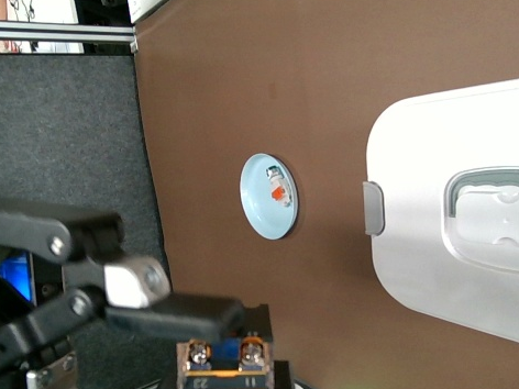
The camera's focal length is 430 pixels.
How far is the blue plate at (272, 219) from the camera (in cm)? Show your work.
Real span ≈ 18.3 cm
Edges: (268, 155), (268, 239)
Span in the image = 239 − 155 = 84 px
Distance from the camera = focal length × real span / span in the image = 430 × 18.3 / 84 = 93.7 cm
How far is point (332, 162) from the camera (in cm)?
75.7
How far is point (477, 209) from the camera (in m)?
0.405
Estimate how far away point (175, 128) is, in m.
1.228
